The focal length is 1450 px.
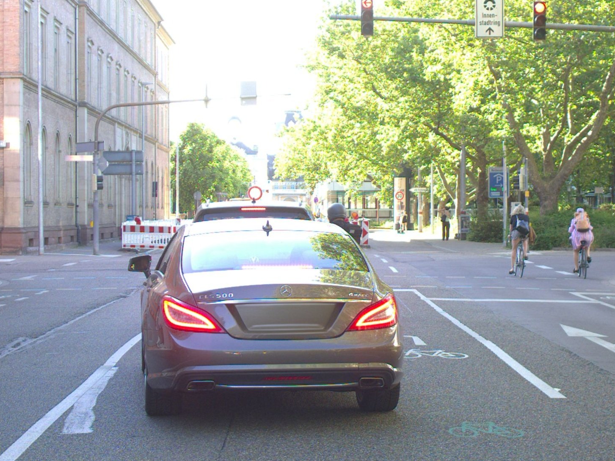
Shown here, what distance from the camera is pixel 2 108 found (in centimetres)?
4833

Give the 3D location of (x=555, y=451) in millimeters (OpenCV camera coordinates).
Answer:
(1583, 1402, 9247)

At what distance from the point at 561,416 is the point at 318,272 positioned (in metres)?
2.32

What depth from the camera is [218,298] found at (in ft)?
31.8

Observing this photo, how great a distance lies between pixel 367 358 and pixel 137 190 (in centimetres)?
6481

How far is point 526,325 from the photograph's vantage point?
19350mm

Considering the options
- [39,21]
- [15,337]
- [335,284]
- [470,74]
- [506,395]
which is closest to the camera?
[335,284]

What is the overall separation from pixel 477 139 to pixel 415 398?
5809cm

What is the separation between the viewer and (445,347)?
627 inches

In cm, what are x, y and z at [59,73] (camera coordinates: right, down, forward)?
(-922, -580, 5383)

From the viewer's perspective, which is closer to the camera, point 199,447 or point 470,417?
point 199,447

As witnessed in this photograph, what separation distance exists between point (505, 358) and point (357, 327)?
18.4ft

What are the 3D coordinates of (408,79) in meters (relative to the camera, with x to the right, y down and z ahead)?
(4.97, -7.36, 71.26)

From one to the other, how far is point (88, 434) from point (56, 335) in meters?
8.45

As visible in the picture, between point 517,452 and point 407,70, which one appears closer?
point 517,452

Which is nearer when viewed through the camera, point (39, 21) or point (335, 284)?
point (335, 284)

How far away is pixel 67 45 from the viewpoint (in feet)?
181

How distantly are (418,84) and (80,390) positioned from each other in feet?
194

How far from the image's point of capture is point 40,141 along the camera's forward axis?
50710 mm

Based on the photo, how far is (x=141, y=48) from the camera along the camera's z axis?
75985mm

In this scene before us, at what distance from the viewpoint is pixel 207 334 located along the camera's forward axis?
968cm

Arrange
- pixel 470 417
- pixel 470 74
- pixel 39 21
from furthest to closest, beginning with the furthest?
pixel 470 74 → pixel 39 21 → pixel 470 417

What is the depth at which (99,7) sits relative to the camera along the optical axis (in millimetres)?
60815
